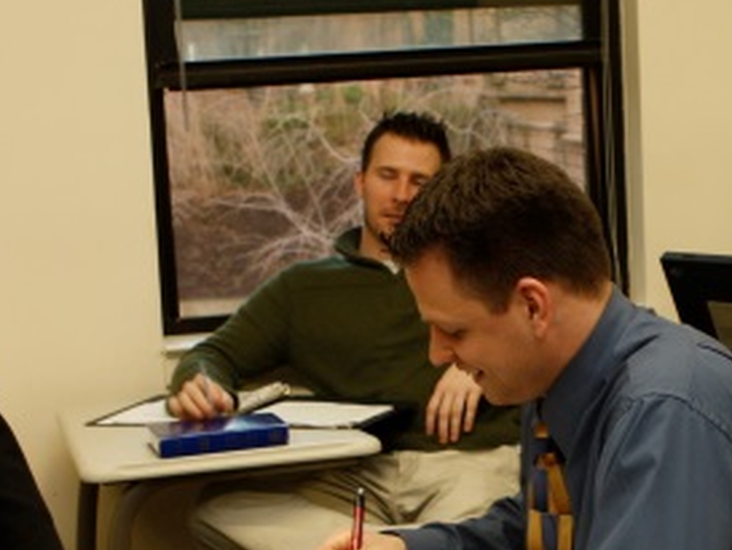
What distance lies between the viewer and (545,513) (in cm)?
236

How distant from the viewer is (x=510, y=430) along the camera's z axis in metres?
4.05

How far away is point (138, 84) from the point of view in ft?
13.9

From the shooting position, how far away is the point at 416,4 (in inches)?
179

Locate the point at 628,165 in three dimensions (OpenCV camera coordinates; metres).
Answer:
(0.62, -0.26, 4.58)

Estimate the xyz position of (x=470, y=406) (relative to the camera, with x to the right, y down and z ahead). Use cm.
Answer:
(21, 26, 387)

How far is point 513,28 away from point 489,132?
256 mm

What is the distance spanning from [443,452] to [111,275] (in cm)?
84

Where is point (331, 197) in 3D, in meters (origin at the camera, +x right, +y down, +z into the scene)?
(-0.08, -0.18, 4.59)

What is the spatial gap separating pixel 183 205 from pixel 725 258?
4.34ft

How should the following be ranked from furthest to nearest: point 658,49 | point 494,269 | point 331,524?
point 658,49 → point 331,524 → point 494,269

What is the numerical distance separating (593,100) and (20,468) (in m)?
2.42

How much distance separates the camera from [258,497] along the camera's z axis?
398cm

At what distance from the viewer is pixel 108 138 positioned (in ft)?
13.9

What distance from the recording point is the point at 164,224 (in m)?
4.44

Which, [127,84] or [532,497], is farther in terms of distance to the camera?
[127,84]

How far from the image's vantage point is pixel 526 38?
462 centimetres

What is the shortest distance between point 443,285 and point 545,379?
16 centimetres

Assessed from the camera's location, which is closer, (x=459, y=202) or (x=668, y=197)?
(x=459, y=202)

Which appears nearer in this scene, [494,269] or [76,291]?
[494,269]

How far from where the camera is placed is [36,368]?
4.27 m

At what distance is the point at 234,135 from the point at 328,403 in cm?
78

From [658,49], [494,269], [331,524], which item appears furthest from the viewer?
[658,49]
